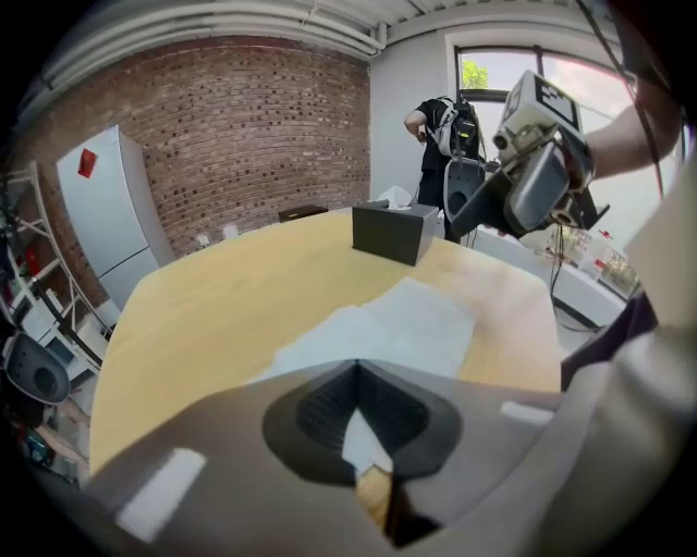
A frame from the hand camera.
**Question:** Measure the straight-line distance from the box at <394, 232> to the spot at <308, 322>.
**Answer:** 17 cm.

**Question:** Estimate the distance between the camera and the box at <394, 232>.
**Answer:** 23 cm.

**Question:** What distance separates the spot at <255, 357> from the spot at <284, 236>?
**Answer:** 29 cm.

**Question:** Say the depth of the spot at <410, 270>.
**Answer:** 22 cm.

**Question:** Depth estimate for the spot at <308, 322>, please.
**Answer:** 15 cm.

**Question:** Is the spot at <415, 355> in front of the spot at <231, 240>, as seen from the camera? Return a boolean.
**Answer:** True

**Question:** How far into the scene is the spot at <491, 344>, counting from the camera?
**Answer:** 12 cm.

